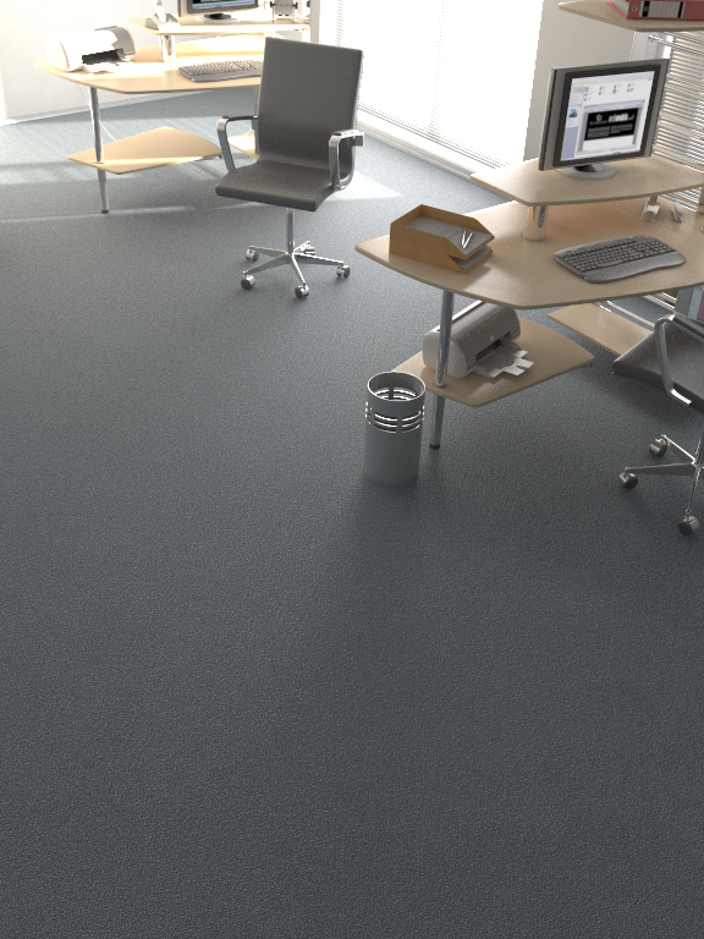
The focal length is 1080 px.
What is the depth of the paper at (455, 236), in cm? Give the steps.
Edges: (406, 225), (481, 245)
Physical size: about 27.9 cm
Size in pixels = sqrt((481 - 406)^2 + (245 - 225)^2) = 78 px
Depth = focal length * physical size / size in pixels = 1080 * 27.9 / 78 = 386.3 cm
